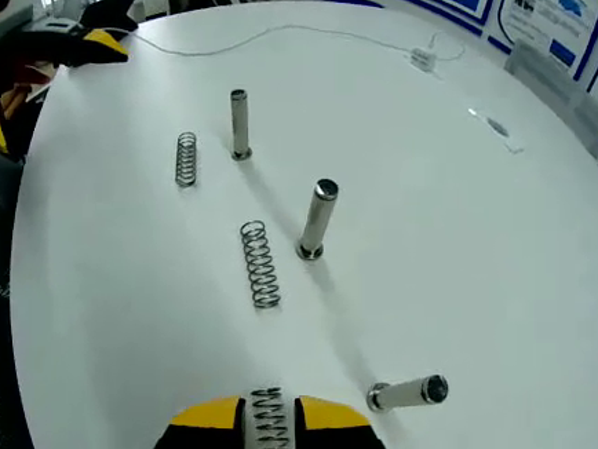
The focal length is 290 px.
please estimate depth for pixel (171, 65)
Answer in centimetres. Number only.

33.6

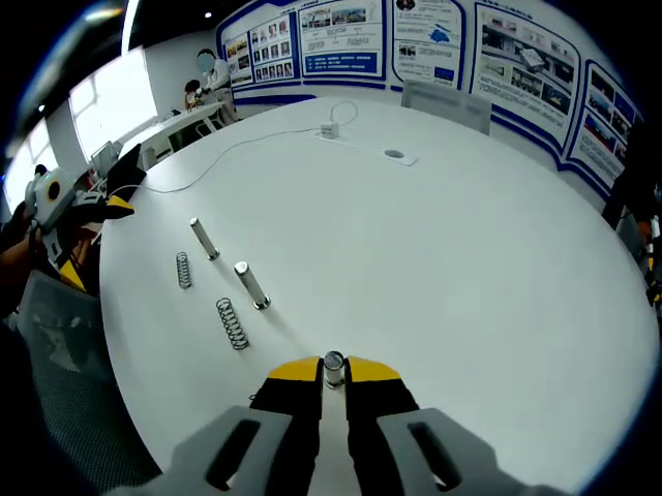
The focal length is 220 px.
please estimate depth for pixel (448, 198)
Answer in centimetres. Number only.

30.4

